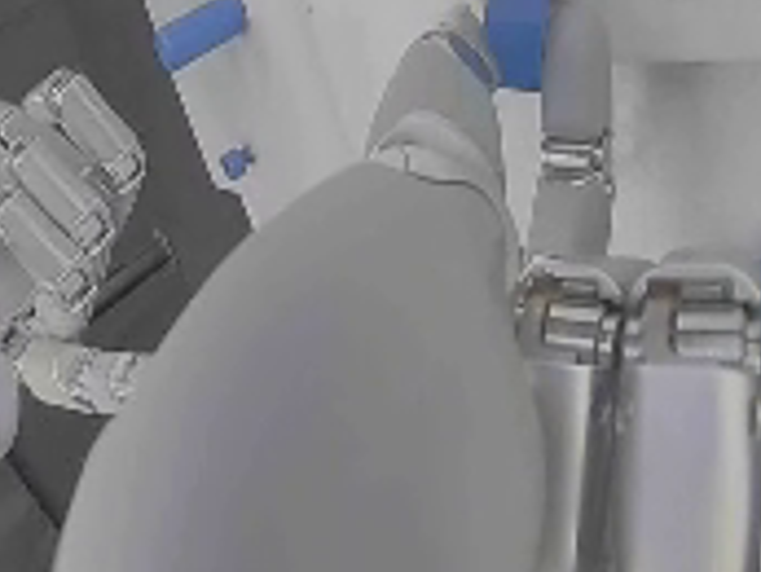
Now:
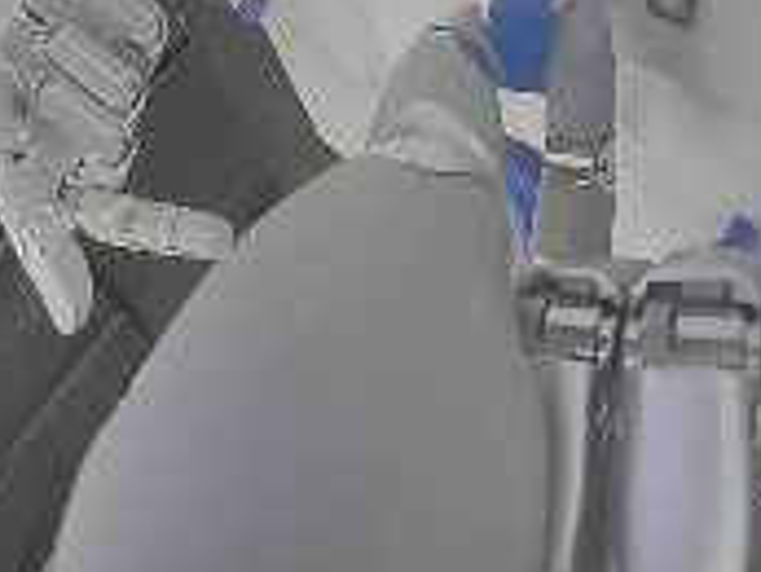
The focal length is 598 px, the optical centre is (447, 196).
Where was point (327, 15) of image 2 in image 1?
[312, 159]
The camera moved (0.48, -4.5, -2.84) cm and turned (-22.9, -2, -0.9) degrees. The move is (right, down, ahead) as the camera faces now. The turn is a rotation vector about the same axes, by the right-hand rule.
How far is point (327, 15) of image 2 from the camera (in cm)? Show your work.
Match in image 1: (312, 159)
Lens distortion: too large to triangulate
Depth by eye ~ 25.1 cm
